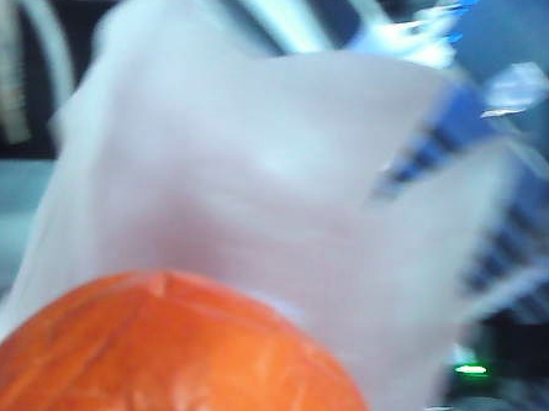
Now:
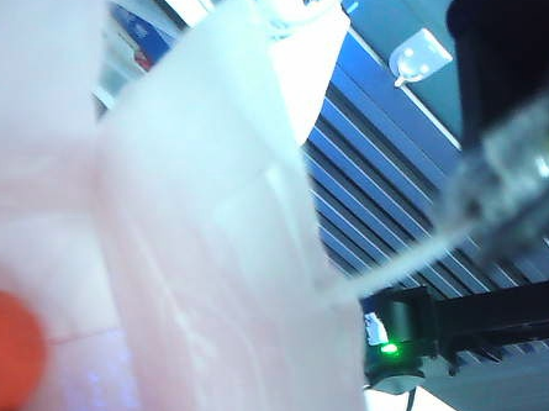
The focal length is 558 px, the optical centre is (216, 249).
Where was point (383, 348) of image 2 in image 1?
[467, 369]
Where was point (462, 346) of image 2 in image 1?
[547, 372]
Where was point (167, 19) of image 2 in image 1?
[279, 44]
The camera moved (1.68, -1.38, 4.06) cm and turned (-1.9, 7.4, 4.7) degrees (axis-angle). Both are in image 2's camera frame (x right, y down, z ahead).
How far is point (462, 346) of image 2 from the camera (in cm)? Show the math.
Match in image 1: (547, 372)
Lens distortion: small
With the camera's turn undone = (547, 372) rotated by (1.9, -7.4, -4.7) degrees = (462, 323)
Shift in y = 323 − 346 = -23 px
Pixels from centre = 323 − 249 = 74 px
Depth = (focal length × move down − pixels from centre × move ahead) ÷ shift = (558 × (-1.38) − 74 × 4.06) ÷ (-23) = (-770.04 − 300.44) ÷ (-23) = -1070.48 ÷ (-23) = 46.5 cm
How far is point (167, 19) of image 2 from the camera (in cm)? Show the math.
Match in image 1: (279, 44)
Lens distortion: small
With the camera's turn undone = (279, 44) rotated by (1.9, -7.4, -4.7) degrees = (189, 22)
Shift in x = 189 − 167 = 22 px
Pixels from centre = 189 − 216 = -27 px
Depth = (focal length × move right − pixels from centre × move ahead) ÷ shift = (558 × 1.68 − (-27) × 4.06) ÷ 22 = (937.44 − (-109.62)) ÷ 22 = 1047.06 ÷ 22 = 47.6 cm
